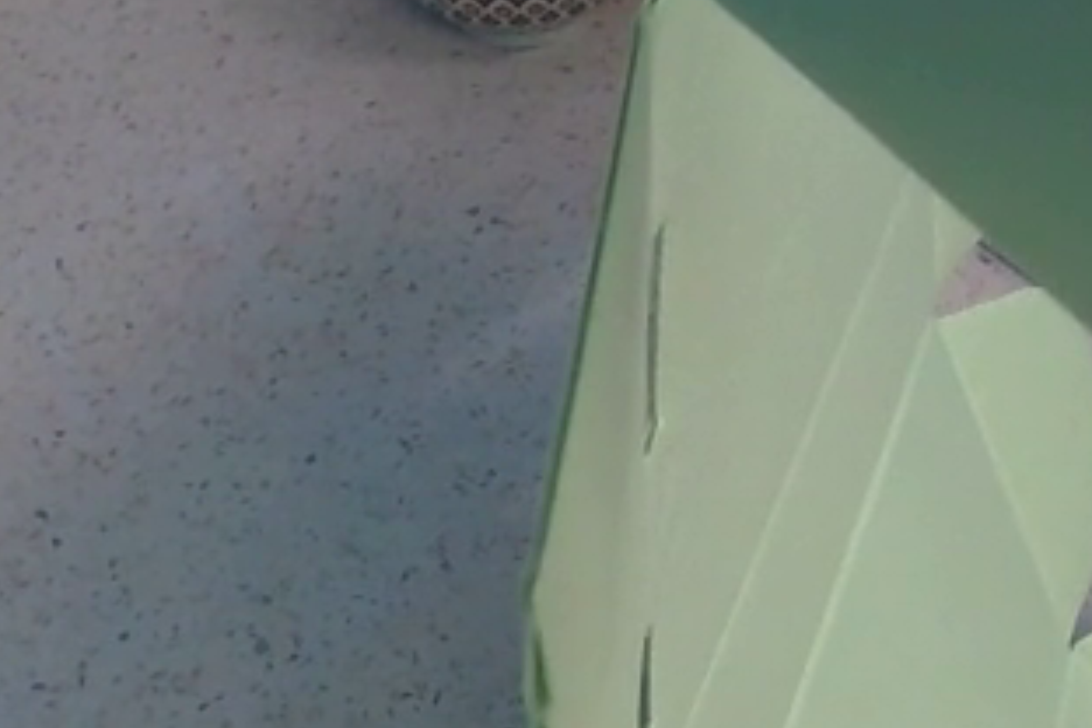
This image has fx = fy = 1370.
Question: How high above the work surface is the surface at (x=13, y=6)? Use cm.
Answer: 0.0 cm

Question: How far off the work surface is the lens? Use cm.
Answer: 31.6 cm

